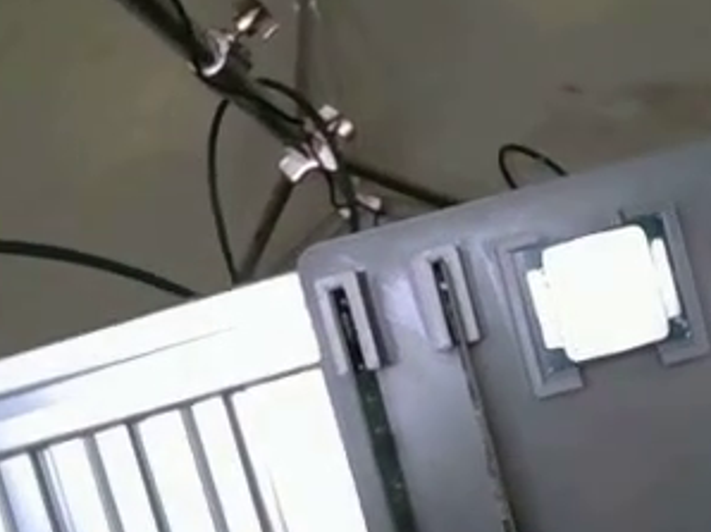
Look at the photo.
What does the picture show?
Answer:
A grey tray holds thin boards in slots and a bright square chip, next to a white slatted object, with metal clamps, rods and black cables behind.
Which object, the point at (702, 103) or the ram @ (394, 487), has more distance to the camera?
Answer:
The point at (702, 103)
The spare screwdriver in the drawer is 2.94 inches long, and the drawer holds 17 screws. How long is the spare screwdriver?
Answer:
2.94 inches
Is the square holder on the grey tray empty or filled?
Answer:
It is filled.
